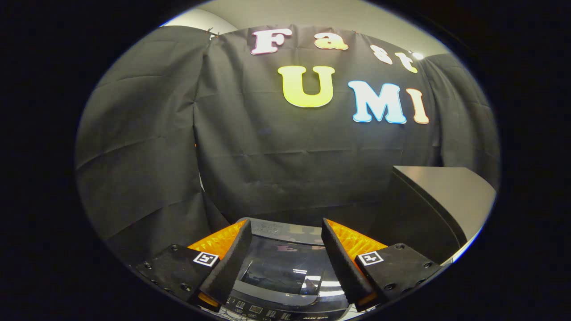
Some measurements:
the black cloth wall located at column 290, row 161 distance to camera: 26.5 inches
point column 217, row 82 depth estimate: 20.6 inches
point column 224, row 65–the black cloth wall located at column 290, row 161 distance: 26.8 inches
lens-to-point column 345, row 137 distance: 26.1 inches
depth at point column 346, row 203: 28.1 inches
